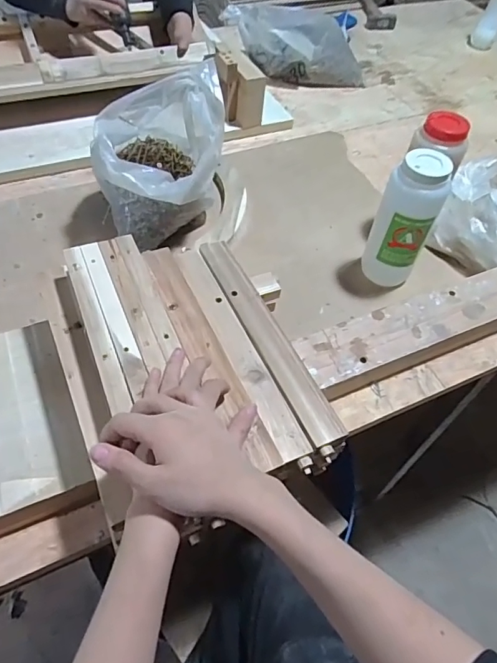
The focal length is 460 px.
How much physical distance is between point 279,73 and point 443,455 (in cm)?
114.8

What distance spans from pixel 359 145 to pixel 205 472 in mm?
899

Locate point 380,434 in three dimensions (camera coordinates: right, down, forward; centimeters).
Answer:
(36.9, 28.8, 132.2)

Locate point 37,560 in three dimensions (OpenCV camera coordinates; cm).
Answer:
(-22.3, 24.2, 49.3)

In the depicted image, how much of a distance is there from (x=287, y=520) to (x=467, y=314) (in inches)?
19.73

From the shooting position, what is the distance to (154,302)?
499mm

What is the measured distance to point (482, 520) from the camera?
4.474 feet

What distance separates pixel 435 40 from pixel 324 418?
55.16 inches

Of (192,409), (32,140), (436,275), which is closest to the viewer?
(192,409)

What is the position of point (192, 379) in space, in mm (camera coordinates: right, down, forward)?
(-52, 44, 428)

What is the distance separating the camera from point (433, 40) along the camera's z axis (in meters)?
1.395

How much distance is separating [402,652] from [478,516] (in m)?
1.258

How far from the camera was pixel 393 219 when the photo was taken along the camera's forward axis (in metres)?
0.671

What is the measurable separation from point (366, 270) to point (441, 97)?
0.698 m

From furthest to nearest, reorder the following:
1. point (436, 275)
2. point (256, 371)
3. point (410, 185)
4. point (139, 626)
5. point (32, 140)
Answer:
point (32, 140) → point (436, 275) → point (410, 185) → point (256, 371) → point (139, 626)

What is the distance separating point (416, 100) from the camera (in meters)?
1.148

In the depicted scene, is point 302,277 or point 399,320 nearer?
point 399,320

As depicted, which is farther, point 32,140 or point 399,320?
point 32,140

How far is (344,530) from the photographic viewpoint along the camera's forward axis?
88.5 centimetres

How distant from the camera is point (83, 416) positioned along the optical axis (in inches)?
17.86

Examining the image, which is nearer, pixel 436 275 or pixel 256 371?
pixel 256 371

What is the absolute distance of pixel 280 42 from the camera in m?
1.084

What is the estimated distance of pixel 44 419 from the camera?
539 mm
